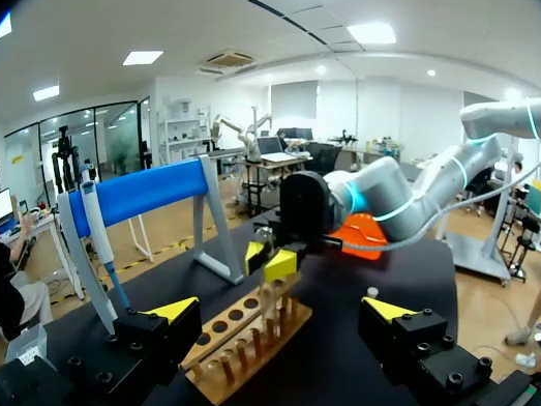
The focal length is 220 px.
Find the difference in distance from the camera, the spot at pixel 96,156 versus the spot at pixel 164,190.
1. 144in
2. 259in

1.

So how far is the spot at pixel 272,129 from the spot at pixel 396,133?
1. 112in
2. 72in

1.

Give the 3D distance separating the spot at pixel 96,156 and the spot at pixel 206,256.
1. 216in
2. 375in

1.

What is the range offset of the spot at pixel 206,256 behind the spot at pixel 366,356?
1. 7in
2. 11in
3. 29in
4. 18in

2.

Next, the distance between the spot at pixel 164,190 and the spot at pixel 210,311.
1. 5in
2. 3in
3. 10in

3.

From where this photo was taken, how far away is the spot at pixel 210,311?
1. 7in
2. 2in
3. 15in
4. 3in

3.

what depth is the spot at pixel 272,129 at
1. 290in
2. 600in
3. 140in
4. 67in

3.

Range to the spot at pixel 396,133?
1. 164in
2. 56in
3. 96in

1.

